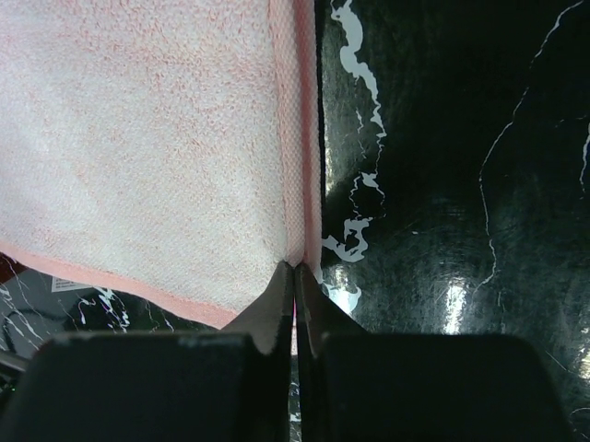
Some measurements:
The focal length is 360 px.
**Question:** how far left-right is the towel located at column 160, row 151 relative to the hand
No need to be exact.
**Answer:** left by 5 cm

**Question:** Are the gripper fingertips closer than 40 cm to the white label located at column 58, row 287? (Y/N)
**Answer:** Y

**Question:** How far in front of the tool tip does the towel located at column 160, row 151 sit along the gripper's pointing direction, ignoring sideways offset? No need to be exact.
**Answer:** 3 cm

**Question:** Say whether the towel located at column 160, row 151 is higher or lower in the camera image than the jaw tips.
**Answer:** higher

